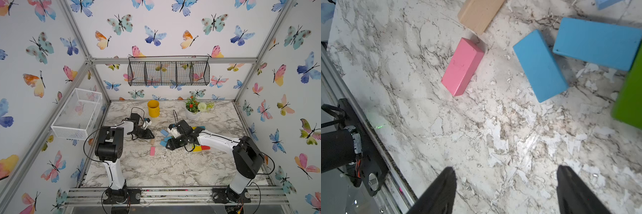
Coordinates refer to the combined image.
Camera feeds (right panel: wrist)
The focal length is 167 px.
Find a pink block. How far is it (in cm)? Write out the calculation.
Location: (463, 66)
Edges: (450, 92), (476, 39)
Size in pixels = √((476 - 450)² + (92 - 39)²) = 59 px
Real size ≈ 6.8 cm
Distance = focal length × real size / size in pixels = 167 × 6.8 / 59 = 19.2 cm
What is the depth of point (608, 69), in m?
0.139
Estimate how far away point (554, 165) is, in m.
0.162
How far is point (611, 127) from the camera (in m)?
0.139
